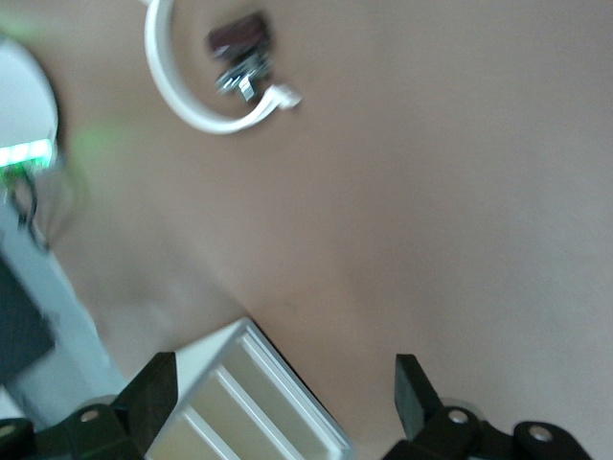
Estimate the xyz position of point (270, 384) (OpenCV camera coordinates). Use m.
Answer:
(-0.060, 0.231, 0.567)

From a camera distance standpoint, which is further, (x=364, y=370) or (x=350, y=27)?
(x=364, y=370)

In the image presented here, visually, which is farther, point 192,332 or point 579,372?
point 192,332

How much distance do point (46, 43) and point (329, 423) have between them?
0.668 metres

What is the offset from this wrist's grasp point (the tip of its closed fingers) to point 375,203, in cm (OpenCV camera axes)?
(8.1, -9.5, 23.1)

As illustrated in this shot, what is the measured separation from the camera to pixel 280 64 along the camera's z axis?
0.370 meters

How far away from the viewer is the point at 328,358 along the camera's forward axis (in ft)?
1.741

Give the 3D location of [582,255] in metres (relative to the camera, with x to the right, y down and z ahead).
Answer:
(0.250, 0.019, 0.336)

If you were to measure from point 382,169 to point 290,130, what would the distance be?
0.349ft

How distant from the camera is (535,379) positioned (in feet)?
1.347

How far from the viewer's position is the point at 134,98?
0.464m

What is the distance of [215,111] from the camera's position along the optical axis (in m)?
0.425

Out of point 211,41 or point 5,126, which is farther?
point 5,126

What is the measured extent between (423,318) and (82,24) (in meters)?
0.540

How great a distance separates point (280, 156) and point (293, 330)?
0.253m

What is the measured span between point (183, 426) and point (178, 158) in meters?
0.327

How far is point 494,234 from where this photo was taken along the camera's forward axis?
35.9 centimetres

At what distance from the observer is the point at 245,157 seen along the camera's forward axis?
0.436m

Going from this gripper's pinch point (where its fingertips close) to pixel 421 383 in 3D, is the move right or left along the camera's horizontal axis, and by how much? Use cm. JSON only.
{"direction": "right", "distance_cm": 4.8}

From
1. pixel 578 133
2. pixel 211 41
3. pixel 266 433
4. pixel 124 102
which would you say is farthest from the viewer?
pixel 266 433

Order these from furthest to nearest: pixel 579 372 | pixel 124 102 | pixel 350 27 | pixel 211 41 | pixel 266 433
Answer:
pixel 266 433 → pixel 124 102 → pixel 579 372 → pixel 211 41 → pixel 350 27

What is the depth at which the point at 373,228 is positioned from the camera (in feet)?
1.346

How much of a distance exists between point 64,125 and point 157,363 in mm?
543

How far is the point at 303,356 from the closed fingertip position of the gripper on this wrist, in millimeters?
403

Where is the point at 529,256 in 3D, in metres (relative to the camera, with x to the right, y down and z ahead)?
(0.212, 0.021, 0.356)

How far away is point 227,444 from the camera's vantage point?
0.458 meters

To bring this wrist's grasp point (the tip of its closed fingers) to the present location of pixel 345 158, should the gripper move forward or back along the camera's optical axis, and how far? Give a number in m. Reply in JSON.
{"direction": "forward", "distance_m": 0.222}
